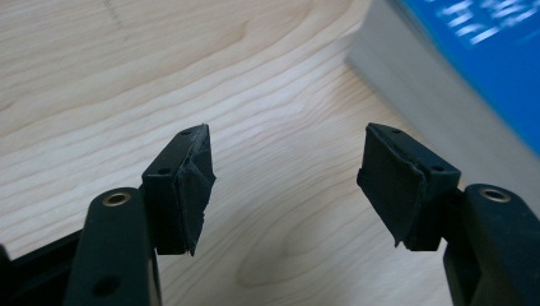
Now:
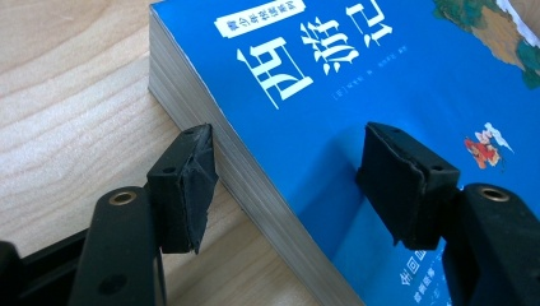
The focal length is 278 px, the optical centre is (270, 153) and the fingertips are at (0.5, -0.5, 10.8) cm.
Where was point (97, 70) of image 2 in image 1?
[310, 48]
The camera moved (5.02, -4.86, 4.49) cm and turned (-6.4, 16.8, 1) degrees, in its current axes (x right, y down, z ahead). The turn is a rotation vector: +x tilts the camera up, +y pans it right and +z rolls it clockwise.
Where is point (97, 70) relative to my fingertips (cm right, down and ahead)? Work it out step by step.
Same point in image 1: (310, 48)
Lens distortion: small
Without the rotation = (310, 48) rotated by (6.4, -16.8, -1) degrees = (226, 10)
Parallax in x = 226 − 97 = 129 px
Pixels from centre = 226 − 270 = -44 px
Depth = (focal length × move right − pixels from centre × move ahead) ÷ parallax = (278 × 5.02 − (-44) × 4.49) ÷ 129 = (1395.56 − (-197.56)) ÷ 129 = 1593.12 ÷ 129 = 12.3 cm
Right of the camera = (x − centre x) × depth ÷ focal length = (97 − 270) × 12.3 ÷ 278 = -7.7 cm
Down from the camera = (y − centre y) × depth ÷ focal length = (70 − 153) × 12.3 ÷ 278 = -3.7 cm
Offset = (right, down, depth) − fingertips = (-7.7, -3.7, 12.3) − (0.5, -0.5, 10.8) = (-8.2, -3.2, 1.5) cm
Between the fingers? no
